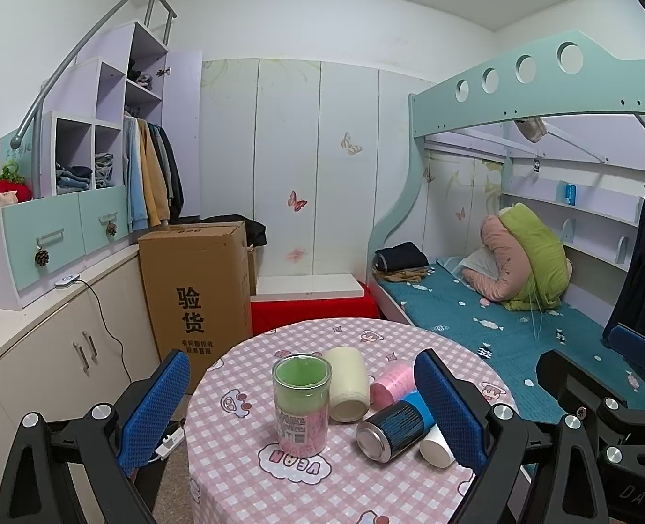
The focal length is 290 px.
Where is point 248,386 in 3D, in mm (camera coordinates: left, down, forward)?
(124, 214, 451)

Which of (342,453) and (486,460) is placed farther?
(342,453)

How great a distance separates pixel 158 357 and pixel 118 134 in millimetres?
1095

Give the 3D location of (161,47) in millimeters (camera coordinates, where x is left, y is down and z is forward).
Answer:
(937, -1321, 1165)

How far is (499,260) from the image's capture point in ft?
4.780

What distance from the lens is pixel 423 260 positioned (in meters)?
1.733

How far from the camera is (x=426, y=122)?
5.067ft

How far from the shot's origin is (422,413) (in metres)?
0.322

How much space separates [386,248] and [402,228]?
23.8 centimetres

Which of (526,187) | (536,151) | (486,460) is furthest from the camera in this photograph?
(526,187)

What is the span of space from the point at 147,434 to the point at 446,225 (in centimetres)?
219.1

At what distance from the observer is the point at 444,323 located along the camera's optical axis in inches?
48.80

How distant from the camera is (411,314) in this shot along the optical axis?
134.4 cm

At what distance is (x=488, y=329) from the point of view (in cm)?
116.3

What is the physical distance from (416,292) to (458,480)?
1.376m

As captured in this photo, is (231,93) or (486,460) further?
(231,93)

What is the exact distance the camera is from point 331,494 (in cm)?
25.7

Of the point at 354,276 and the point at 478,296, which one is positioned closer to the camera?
the point at 478,296

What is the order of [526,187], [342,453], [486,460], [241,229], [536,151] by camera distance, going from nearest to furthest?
1. [486,460]
2. [342,453]
3. [241,229]
4. [536,151]
5. [526,187]

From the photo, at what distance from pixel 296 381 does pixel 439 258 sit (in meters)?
1.955

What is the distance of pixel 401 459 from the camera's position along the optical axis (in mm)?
308

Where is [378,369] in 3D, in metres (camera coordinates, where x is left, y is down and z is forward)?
(-0.107, 0.200, 0.509)

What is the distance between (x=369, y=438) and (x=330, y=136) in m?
1.733
